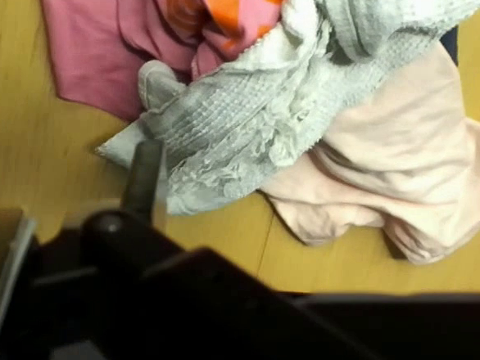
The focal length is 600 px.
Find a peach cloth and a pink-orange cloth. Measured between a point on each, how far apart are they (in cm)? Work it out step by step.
Peach cloth: at (393, 174), depth ≈ 47.7 cm
Pink-orange cloth: at (124, 19), depth ≈ 43.6 cm
Difference across the image ≈ 23.8 cm
Depth difference = 47.7 - 43.6 = 4.1 cm
Straight-line distance = √(difference across the image² + depth difference²) = √(23.8² + 4.1²) = 24.2 cm
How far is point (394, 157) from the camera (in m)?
0.461
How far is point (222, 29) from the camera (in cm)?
35.3
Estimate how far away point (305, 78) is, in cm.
38.1
